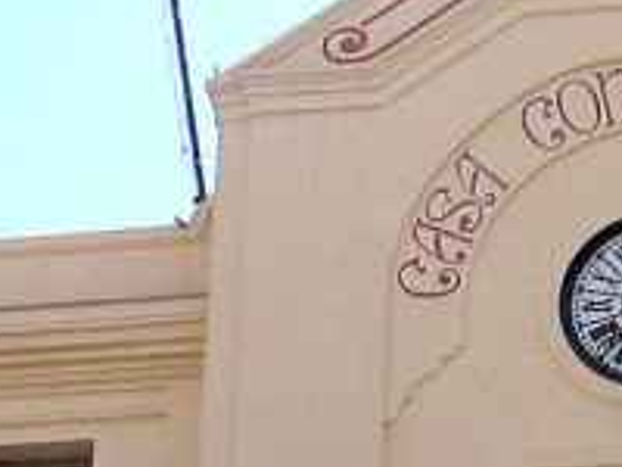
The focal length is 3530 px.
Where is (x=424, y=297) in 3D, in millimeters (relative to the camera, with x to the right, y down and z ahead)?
(861, 485, 26823)

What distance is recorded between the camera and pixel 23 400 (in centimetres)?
2809

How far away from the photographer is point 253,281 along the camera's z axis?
2711 cm

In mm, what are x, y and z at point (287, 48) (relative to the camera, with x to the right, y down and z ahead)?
(-183, -1459, 27901)

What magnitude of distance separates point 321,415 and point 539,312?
71.2 inches

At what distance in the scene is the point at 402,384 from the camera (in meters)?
26.5

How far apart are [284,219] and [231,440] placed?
1.85 meters

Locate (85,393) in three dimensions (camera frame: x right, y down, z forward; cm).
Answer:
(-177, 126, 2793)

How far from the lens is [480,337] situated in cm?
2657

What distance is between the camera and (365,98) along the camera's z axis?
27.6 m

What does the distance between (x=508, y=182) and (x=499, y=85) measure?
82 cm

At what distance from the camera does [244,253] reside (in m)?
27.3

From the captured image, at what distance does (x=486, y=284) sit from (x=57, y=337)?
11.5 ft

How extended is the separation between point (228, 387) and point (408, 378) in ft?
4.54

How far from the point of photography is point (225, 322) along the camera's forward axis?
27044 millimetres

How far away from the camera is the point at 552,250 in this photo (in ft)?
87.6

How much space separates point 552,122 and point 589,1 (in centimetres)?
101

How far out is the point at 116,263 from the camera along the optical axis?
28458 mm
